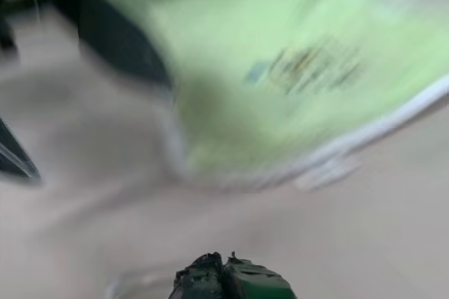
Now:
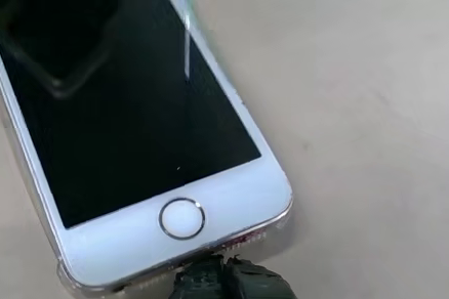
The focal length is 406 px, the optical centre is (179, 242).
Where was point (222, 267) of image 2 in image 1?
on the gripper
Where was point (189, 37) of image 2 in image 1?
out of view
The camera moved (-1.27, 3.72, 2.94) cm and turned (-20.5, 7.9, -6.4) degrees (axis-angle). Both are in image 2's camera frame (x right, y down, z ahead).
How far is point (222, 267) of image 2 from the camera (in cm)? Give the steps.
Match in image 1: it moves with the camera, so can't triangulate
Depth by eye ≈ 8.4 cm
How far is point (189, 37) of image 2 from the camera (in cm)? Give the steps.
Match in image 1: out of view, so can't triangulate
Depth by eye ≈ 11.5 cm
